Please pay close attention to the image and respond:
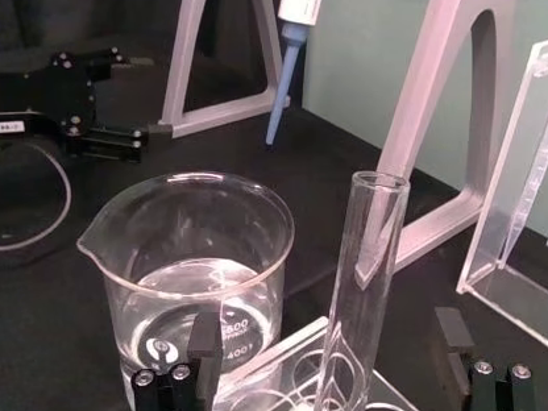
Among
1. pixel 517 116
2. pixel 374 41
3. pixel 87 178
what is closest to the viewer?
pixel 517 116

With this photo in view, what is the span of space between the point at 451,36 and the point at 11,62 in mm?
608

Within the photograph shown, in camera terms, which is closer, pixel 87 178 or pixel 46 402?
pixel 46 402

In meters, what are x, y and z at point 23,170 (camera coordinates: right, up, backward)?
(-0.235, 0.033, -0.490)

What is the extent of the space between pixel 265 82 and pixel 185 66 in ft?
1.50

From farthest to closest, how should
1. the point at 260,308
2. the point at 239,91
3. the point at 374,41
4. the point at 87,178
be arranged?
the point at 374,41 → the point at 239,91 → the point at 87,178 → the point at 260,308

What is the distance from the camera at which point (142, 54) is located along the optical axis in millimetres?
737

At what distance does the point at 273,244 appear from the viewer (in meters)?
0.27

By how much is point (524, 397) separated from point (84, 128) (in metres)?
0.32

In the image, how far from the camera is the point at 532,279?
1.308ft

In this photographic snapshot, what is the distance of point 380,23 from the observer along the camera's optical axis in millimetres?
867

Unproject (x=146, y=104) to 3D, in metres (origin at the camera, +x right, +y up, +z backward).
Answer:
(-0.151, 0.121, -0.615)

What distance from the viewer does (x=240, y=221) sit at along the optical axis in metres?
0.29

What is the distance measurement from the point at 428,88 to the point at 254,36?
0.71 metres

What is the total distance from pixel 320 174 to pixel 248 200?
0.25m

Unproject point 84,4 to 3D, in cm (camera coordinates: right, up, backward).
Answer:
(-28.2, 30.0, -75.8)

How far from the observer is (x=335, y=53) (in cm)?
96.8

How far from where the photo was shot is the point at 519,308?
14.53 inches

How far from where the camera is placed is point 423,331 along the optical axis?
361 mm

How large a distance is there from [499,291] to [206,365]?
296 millimetres

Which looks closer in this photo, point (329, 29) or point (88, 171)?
point (88, 171)

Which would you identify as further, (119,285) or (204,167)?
(204,167)

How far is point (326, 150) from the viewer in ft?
1.84
